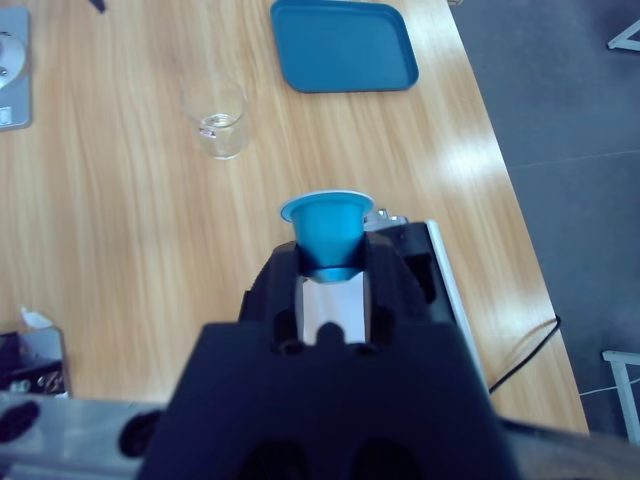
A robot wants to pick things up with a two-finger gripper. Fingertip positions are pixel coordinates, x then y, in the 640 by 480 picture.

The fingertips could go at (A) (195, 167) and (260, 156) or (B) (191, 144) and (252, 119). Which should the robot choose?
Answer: B

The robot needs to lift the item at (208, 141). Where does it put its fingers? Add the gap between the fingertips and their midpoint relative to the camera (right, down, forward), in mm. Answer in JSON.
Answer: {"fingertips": [[188, 135], [253, 128]], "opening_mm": 86, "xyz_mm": [-144, -166, 401]}

